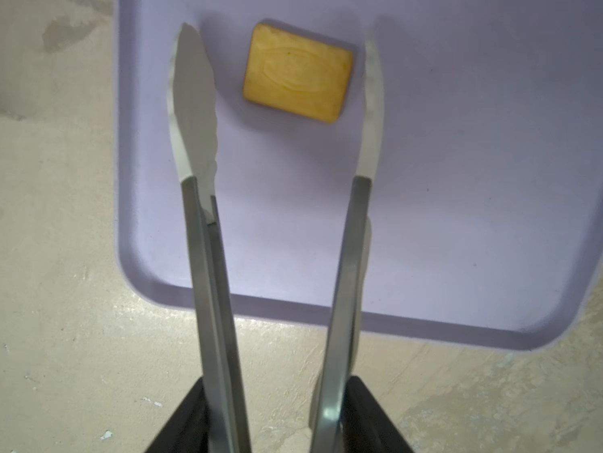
Input: What's the range from the camera to the lilac tray at (x=527, y=88)? (Unit: centimetres) A rough figure will do. Write numbers in words.
Output: seventeen centimetres
Input: what in-plane offset gets the end effector aligned with the lilac tray at (x=527, y=88) in the wrist cam view
(Unit: centimetres) A rough figure will do. Write numbers in words.
Output: right by fifteen centimetres, up by nine centimetres
